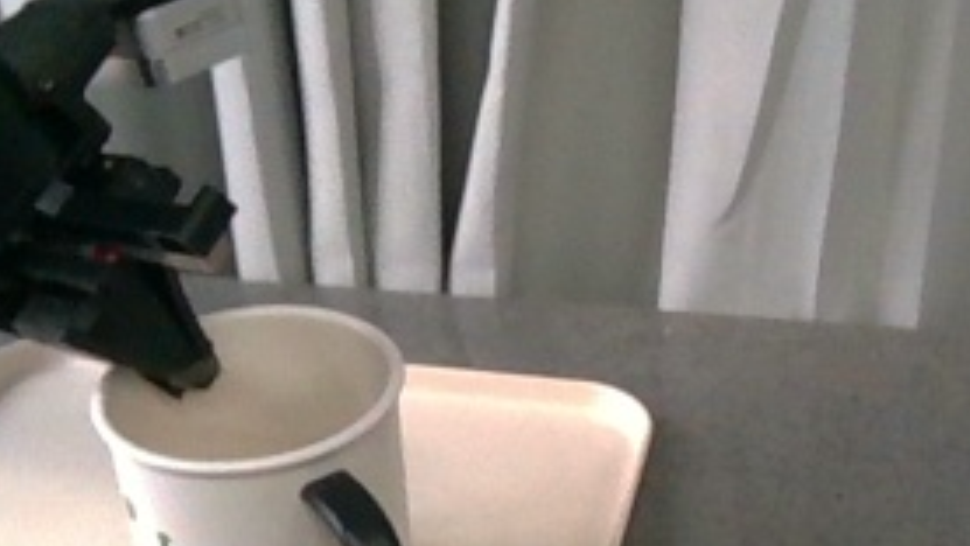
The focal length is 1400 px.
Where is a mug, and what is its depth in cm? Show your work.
Pixel: (264, 481)
Endpoints: (125, 499), (405, 483)
Apparent size = √((405 - 125)² + (499 - 483)²) = 280 px
Real size ≈ 8.2 cm
Distance = focal length · real size / apparent size = 1400 · 8.2 / 280 = 41.0 cm
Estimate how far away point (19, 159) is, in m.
0.361
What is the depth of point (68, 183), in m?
0.381
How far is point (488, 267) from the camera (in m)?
0.684
